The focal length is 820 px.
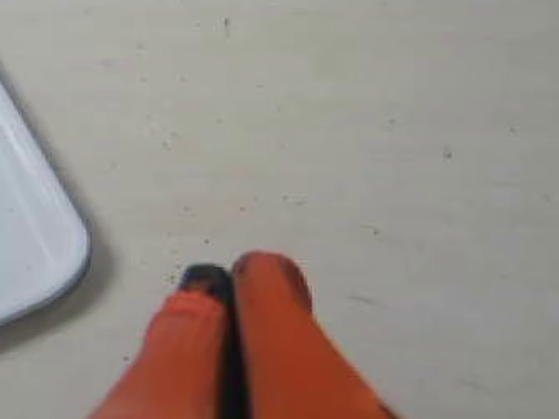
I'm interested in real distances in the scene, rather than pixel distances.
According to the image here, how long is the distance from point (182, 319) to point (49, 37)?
458 mm

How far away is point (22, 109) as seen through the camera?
1.508 ft

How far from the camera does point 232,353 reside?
0.331ft

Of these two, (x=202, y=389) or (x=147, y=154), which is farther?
(x=147, y=154)

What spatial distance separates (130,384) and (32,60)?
44.7 centimetres

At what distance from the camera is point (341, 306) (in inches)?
13.63

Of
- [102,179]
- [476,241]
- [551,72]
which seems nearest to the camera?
[476,241]

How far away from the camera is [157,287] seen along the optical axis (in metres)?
0.357

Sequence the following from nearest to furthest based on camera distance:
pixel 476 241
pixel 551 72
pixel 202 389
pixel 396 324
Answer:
pixel 202 389, pixel 396 324, pixel 476 241, pixel 551 72

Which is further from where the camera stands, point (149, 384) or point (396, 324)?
point (396, 324)

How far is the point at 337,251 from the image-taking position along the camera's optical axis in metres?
0.369

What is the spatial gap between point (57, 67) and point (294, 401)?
44.3cm

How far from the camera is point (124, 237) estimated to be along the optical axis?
1.248 ft

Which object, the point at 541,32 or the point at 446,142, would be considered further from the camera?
the point at 541,32

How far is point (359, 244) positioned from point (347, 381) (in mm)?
286

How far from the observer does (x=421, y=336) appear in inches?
13.15

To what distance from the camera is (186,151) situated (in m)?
0.425

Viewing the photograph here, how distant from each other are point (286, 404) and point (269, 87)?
1.284 ft

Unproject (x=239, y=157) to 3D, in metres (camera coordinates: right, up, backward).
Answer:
(-0.020, 0.026, -0.418)

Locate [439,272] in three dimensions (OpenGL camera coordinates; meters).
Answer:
(0.067, -0.026, -0.357)

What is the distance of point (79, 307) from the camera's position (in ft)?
1.151

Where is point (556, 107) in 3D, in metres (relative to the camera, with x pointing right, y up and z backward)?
(0.144, 0.054, -0.438)

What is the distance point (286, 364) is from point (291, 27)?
0.442 meters
